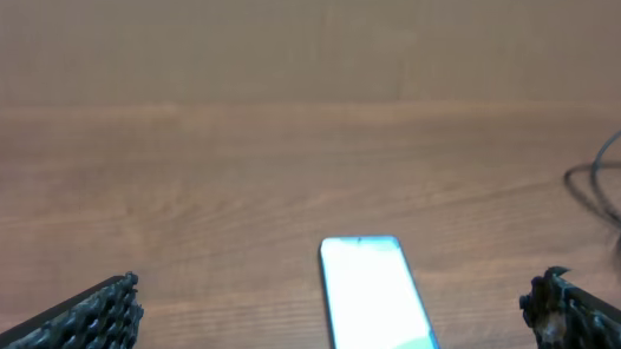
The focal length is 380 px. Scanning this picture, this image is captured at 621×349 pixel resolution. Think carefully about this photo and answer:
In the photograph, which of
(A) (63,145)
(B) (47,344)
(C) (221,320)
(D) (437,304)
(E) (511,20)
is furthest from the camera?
(E) (511,20)

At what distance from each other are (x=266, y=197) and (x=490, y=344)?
0.251m

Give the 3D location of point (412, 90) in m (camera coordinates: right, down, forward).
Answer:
(0.180, -0.149, 0.666)

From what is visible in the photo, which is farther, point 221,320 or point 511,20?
point 511,20

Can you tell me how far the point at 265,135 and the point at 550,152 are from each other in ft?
1.351

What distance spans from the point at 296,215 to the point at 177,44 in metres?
0.332

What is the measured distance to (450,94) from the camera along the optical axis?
0.683m

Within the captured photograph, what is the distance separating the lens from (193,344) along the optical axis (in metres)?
0.279

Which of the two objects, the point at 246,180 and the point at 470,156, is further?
the point at 470,156

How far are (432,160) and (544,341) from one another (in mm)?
436

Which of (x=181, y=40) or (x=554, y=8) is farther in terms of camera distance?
(x=554, y=8)

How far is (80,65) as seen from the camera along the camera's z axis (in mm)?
549

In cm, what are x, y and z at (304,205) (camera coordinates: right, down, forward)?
(-0.7, 3.3, 41.4)

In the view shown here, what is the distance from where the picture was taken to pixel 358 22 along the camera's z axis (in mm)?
584

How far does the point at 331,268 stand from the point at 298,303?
1.76 inches

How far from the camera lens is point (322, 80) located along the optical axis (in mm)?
626

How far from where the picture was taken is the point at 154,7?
525 millimetres

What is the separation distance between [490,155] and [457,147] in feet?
0.149

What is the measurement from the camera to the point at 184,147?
0.495 meters

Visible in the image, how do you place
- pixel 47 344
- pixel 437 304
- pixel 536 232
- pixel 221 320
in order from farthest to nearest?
pixel 536 232
pixel 437 304
pixel 221 320
pixel 47 344

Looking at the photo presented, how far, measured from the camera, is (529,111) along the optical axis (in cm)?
65.7

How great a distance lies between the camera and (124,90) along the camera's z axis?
0.577m

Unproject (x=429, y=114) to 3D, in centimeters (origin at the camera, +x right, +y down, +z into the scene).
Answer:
(19.4, -9.8, 61.9)
